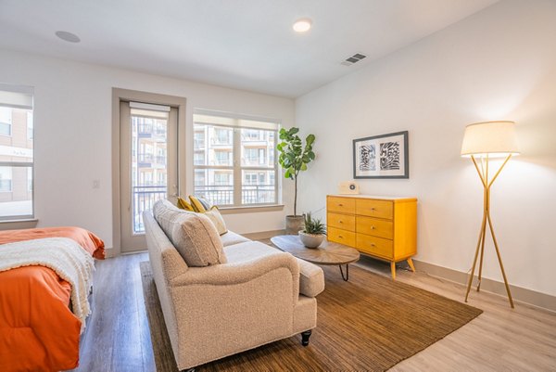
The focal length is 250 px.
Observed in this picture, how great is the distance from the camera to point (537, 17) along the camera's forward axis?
2.17 meters

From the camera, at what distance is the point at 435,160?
9.51 ft

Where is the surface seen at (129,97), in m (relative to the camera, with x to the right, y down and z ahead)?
(-2.22, -1.31, 3.73)

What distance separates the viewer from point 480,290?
2.50m

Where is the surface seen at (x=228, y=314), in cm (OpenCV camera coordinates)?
(-28, 72, 140)

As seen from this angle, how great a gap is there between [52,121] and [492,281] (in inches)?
216

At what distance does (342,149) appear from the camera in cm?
415

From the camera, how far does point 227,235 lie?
298 centimetres

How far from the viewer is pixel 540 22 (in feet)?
7.06

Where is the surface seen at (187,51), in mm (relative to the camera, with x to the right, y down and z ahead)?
(-1160, -1725, 3213)

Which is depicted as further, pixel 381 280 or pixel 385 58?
pixel 385 58

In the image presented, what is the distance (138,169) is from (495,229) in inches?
183

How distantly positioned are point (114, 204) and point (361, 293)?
11.7ft

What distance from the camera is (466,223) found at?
8.69ft

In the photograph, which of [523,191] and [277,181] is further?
[277,181]

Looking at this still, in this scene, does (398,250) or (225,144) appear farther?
(225,144)

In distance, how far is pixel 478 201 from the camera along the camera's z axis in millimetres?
2549

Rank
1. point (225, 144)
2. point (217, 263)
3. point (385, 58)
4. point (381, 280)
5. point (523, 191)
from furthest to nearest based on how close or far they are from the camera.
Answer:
point (225, 144)
point (385, 58)
point (381, 280)
point (523, 191)
point (217, 263)

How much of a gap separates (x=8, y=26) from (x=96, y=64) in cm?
92

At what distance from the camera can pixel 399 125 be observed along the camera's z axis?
3264 mm

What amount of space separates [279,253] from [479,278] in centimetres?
216

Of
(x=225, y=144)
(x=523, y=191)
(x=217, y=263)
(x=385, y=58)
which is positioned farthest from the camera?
(x=225, y=144)

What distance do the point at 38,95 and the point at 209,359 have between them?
3.97 meters
